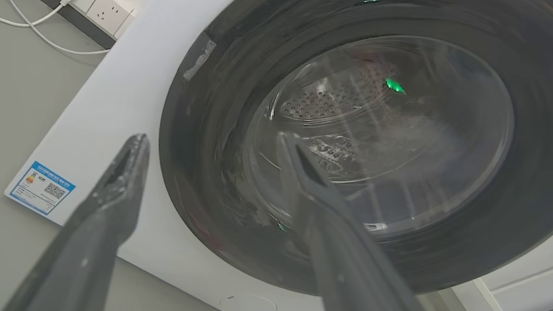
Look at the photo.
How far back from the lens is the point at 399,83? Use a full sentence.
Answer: From where the picture was taken, the point at 399,83 is about 404 millimeters away.
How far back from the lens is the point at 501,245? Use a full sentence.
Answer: From where the picture was taken, the point at 501,245 is about 475 millimeters away.
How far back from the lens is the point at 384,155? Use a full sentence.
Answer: From where the picture was taken, the point at 384,155 is about 493 millimeters away.
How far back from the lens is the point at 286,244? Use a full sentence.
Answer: From where the picture was taken, the point at 286,244 is about 485 millimeters away.
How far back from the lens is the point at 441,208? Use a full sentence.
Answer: From where the picture was taken, the point at 441,208 is about 483 millimeters away.
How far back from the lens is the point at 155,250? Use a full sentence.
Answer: From where the picture was taken, the point at 155,250 is about 563 millimeters away.
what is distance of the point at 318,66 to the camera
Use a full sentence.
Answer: The camera sees the point at 318,66 at a depth of 358 millimeters.
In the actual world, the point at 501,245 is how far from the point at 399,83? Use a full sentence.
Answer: In the real scene, the point at 501,245 and the point at 399,83 are separated by 259 millimeters, point to point.
